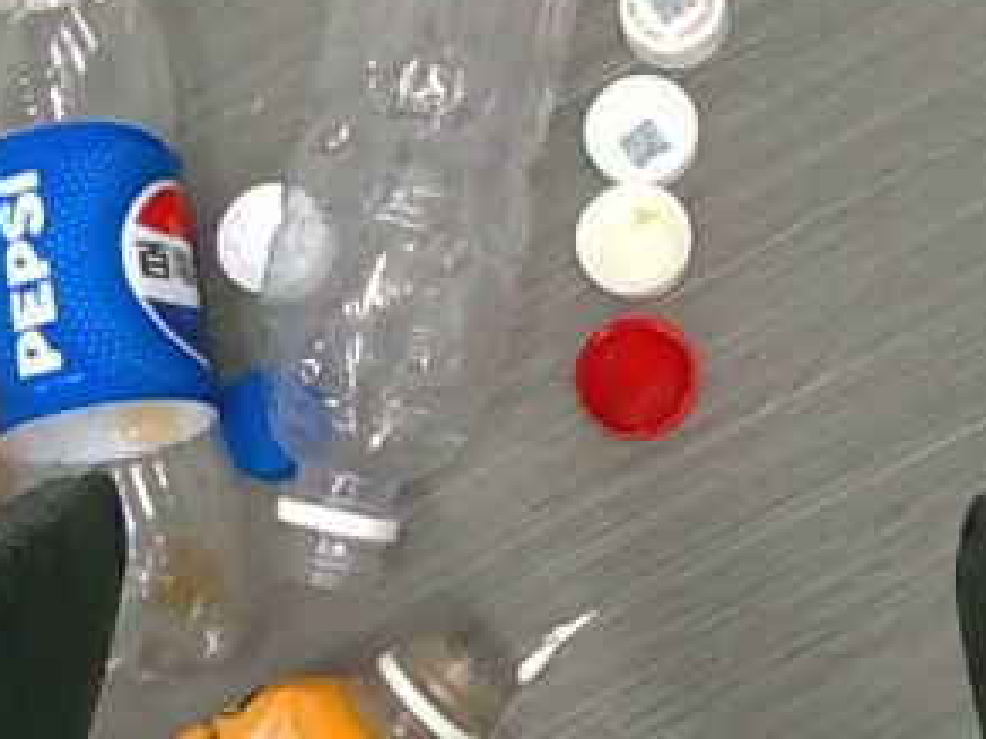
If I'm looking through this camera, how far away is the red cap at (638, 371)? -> about 38.6 cm
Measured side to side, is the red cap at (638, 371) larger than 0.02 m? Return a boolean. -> true
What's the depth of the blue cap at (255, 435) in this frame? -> about 39.8 cm
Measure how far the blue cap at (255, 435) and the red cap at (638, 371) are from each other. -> about 10.5 cm
